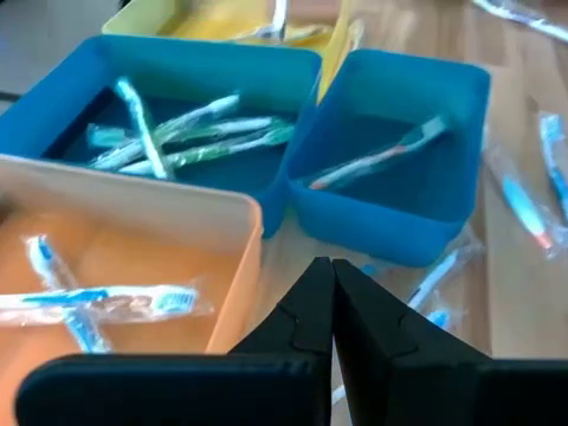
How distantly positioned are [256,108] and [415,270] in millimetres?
242

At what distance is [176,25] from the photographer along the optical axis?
0.544 m

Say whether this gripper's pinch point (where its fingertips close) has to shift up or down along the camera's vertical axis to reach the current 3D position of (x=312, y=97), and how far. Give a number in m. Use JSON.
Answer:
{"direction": "up", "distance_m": 0.120}

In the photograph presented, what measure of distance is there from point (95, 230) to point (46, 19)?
9.939ft

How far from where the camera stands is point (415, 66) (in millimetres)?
344

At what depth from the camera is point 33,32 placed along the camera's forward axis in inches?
99.94

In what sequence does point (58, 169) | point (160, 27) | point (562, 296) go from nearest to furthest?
1. point (562, 296)
2. point (58, 169)
3. point (160, 27)

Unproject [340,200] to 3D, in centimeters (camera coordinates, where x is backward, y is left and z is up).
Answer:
(-25.7, -3.8, 0.8)

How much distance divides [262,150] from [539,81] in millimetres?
322

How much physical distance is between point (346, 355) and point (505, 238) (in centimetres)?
27.0

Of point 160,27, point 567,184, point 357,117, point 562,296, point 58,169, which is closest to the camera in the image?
point 562,296

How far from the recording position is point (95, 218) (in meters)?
0.329

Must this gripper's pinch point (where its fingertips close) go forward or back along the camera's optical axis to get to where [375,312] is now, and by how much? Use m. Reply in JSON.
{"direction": "back", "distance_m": 0.037}

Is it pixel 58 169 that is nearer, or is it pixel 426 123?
pixel 58 169

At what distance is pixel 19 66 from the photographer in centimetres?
226.7

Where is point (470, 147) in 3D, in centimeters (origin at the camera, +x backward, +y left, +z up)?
(-31.5, -15.6, 5.5)

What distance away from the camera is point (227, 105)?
1.314 feet

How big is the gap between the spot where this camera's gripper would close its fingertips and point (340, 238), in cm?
19.1

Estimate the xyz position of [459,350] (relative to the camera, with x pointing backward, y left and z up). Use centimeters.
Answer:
(-5.8, -2.7, -2.1)

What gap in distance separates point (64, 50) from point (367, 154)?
103.45 inches

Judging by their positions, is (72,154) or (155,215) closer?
(155,215)

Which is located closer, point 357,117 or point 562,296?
point 562,296

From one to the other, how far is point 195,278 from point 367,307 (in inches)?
9.50

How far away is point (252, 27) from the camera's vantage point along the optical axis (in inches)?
21.48

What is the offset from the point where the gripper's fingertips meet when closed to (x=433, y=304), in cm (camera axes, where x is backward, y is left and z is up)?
(-16.1, -9.4, -4.6)

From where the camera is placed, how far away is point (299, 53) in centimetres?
36.6

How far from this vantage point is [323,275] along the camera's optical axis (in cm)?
9.2
